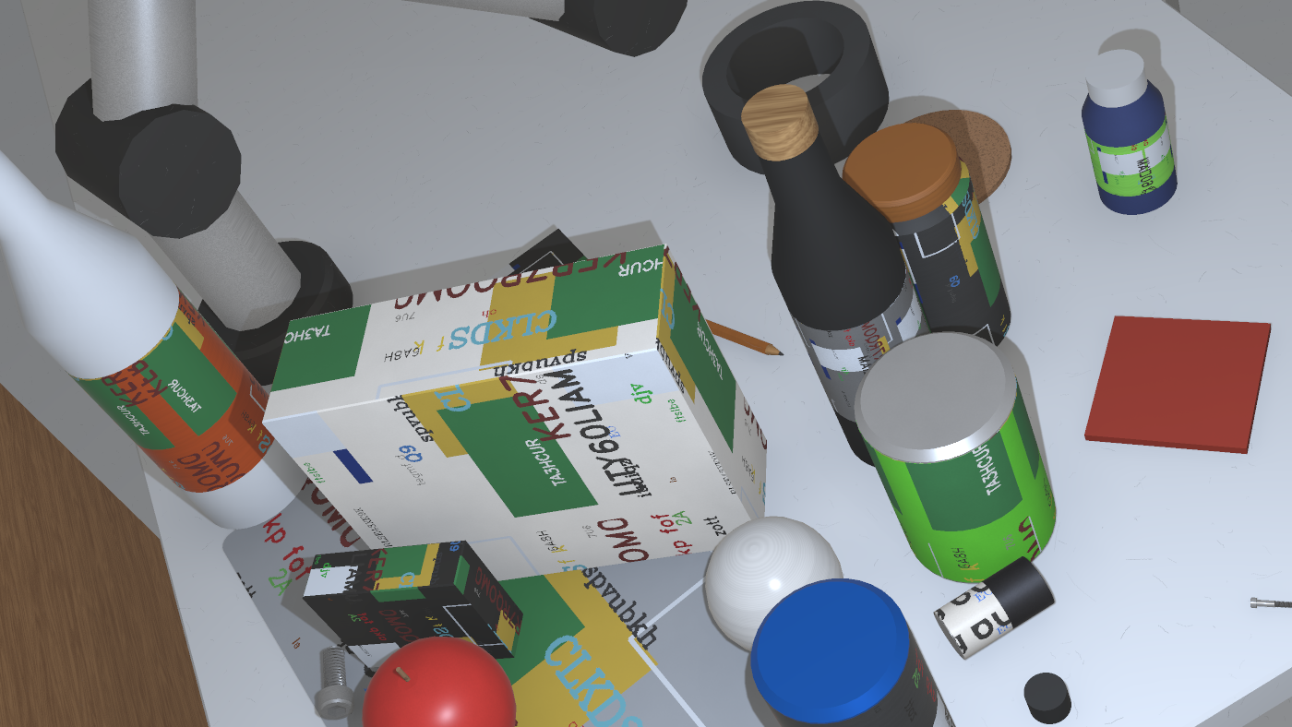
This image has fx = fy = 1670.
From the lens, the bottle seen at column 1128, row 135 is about 87 centimetres away.
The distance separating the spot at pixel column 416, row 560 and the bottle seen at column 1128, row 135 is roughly 43 centimetres.
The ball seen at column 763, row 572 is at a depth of 77 centimetres.
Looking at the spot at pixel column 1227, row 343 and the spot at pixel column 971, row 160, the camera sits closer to the spot at pixel column 1227, row 343.
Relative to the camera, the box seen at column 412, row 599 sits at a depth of 84 centimetres.
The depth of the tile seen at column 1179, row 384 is 83 centimetres.
